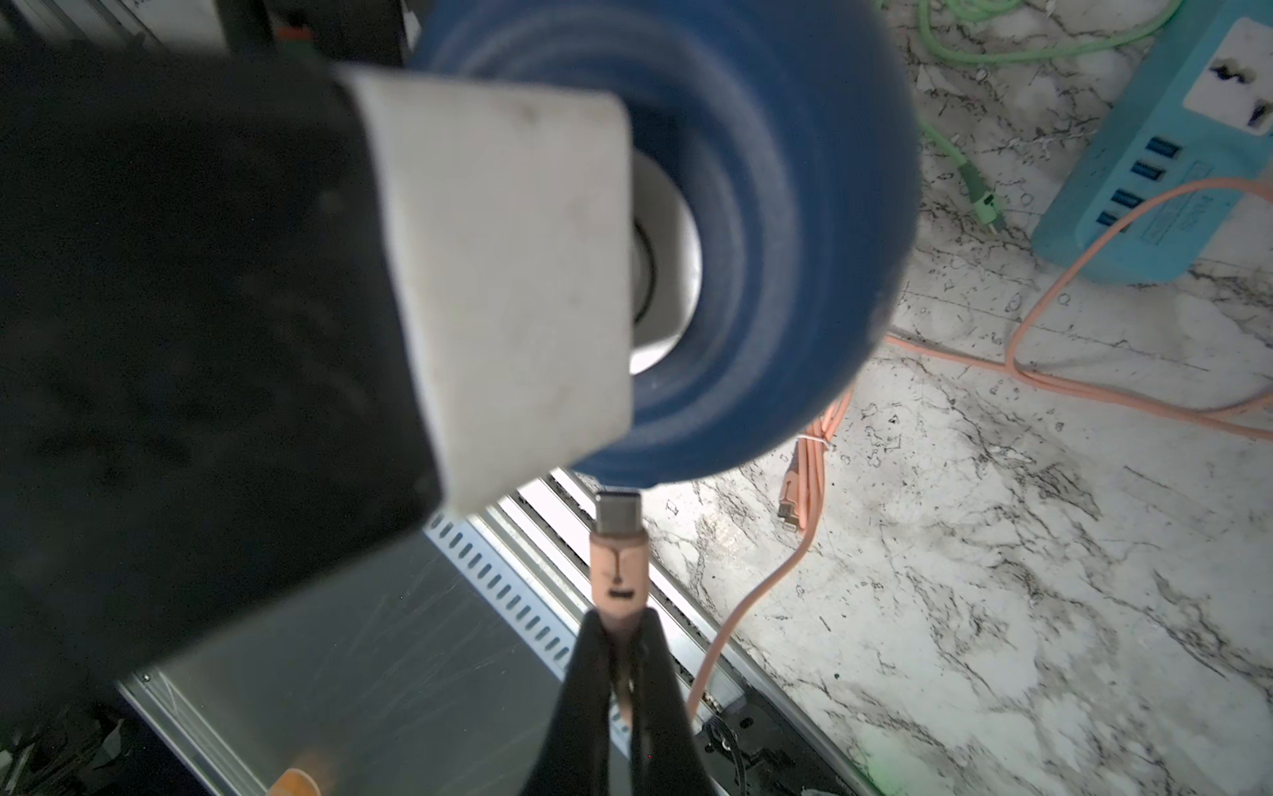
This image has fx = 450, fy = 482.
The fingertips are 210 mm off the table.
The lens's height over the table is 291 mm.
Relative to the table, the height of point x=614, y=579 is 219 mm.
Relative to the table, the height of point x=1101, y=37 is 0 mm.
